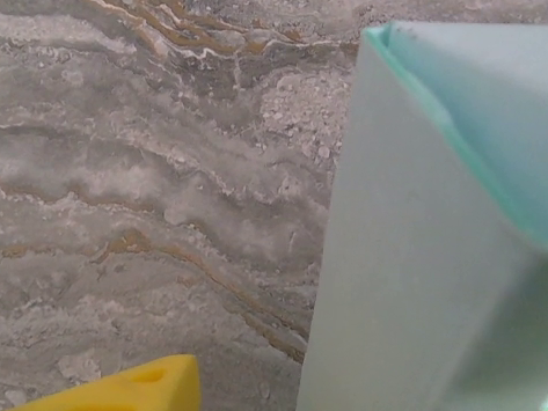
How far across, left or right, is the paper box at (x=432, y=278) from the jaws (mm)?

right by 17

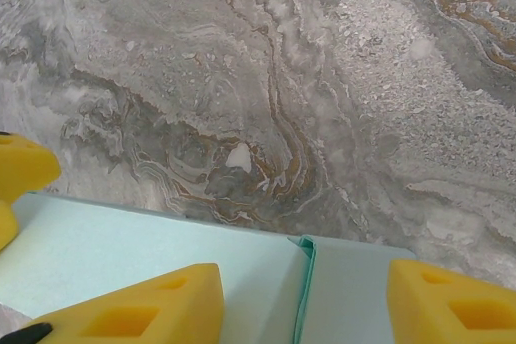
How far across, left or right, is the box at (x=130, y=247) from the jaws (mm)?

left by 54

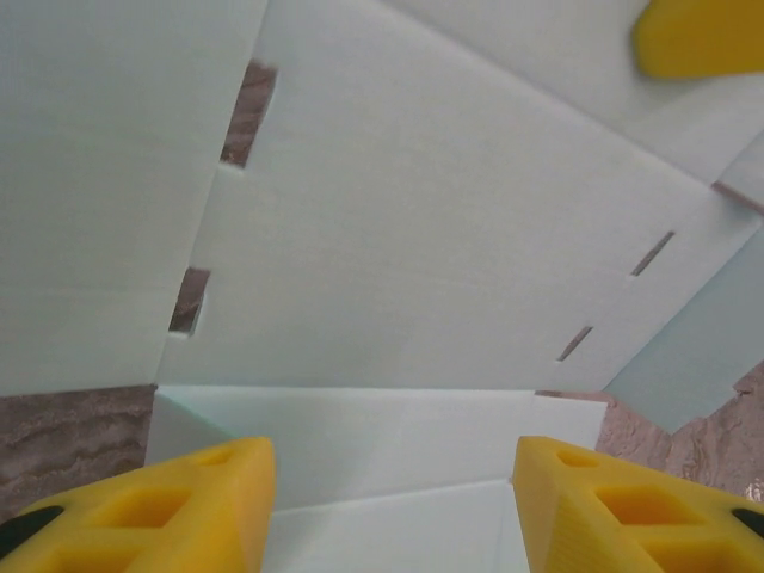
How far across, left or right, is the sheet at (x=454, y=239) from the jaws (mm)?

right by 15

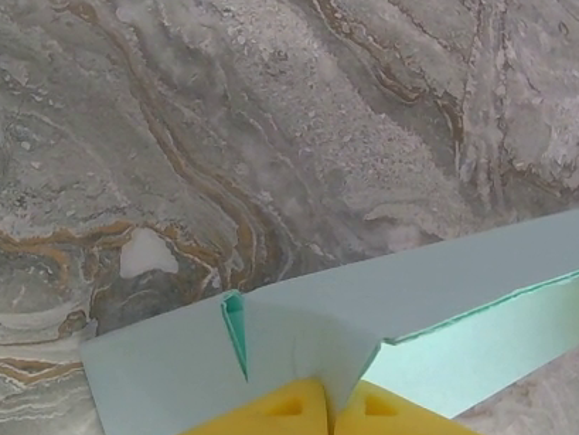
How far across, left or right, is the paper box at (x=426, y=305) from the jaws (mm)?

right by 18

